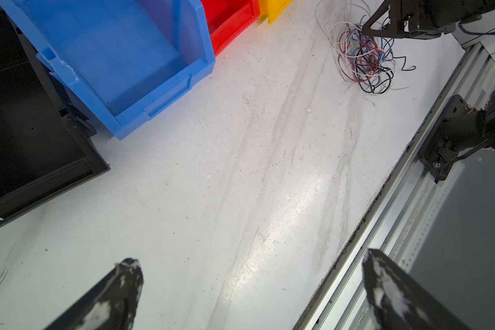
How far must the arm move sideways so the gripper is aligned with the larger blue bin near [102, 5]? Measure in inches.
left 7.7 inches
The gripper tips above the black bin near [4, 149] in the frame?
no
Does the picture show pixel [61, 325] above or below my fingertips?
below
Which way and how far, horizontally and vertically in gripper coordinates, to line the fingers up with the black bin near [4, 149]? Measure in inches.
left 10.6 inches, then down 1.4 inches
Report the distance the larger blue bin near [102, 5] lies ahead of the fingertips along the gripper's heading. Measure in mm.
approximately 300 millimetres
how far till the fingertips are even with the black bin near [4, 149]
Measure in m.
approximately 0.160 metres
